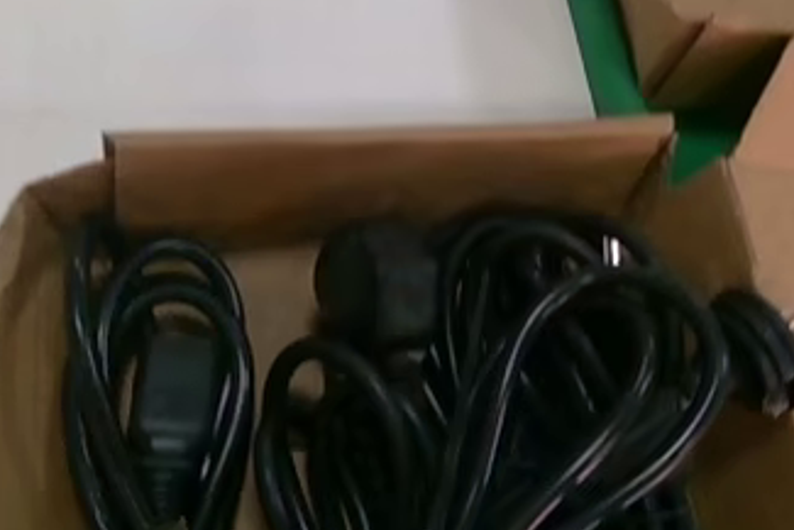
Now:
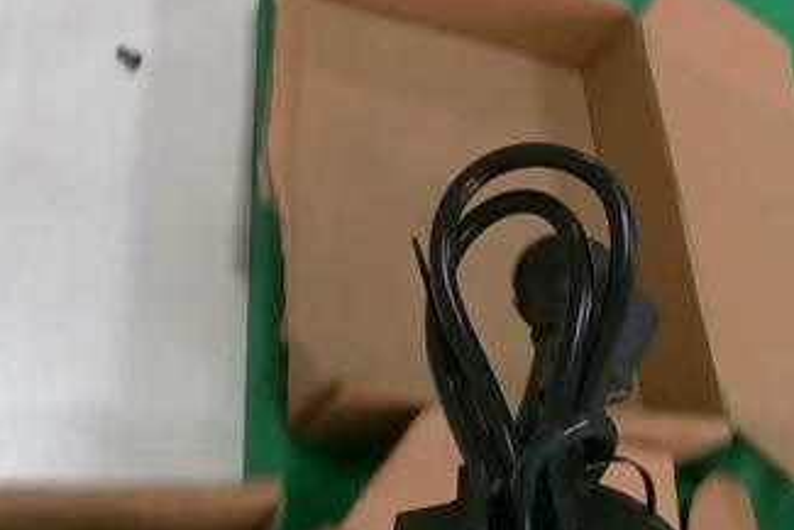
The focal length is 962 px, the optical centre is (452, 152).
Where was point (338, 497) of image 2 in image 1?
[699, 157]
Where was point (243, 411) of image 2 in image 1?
[587, 90]
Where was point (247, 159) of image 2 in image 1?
out of view
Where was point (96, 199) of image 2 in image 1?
out of view
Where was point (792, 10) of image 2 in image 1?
out of view
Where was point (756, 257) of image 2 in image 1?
out of view
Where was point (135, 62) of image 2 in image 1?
out of view
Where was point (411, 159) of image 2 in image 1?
out of view
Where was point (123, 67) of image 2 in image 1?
out of view
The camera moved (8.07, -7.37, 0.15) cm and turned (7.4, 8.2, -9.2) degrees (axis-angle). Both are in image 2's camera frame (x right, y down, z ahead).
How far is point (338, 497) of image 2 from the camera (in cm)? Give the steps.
Match in image 1: (699, 157)
Lens distortion: small
Corrected for the turn = (699, 157) rotated by (-7.4, -8.2, 9.2) degrees = (545, 308)
Shift in x = 545 - 338 = 207 px
Pixels from centre = 545 - 452 = 93 px
Depth = (focal length · move right - pixels from centre · move ahead) / shift = (962 · 8.07 - 93 · 0.15) / 207 = (7763.34 - 13.95) / 207 = 7749.39 / 207 = 37.4 cm
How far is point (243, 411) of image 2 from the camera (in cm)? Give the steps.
Match in image 1: (587, 90)
Lens distortion: small
Corrected for the turn = (587, 90) rotated by (-7.4, -8.2, 9.2) degrees = (447, 225)
Shift in x = 447 - 243 = 204 px
Pixels from centre = 447 - 452 = -5 px
Depth = (focal length · move right - pixels from centre · move ahead) / shift = (962 · 8.07 - (-5) · 0.15) / 204 = (7763.34 - (-0.75)) / 204 = 7764.09 / 204 = 38.1 cm
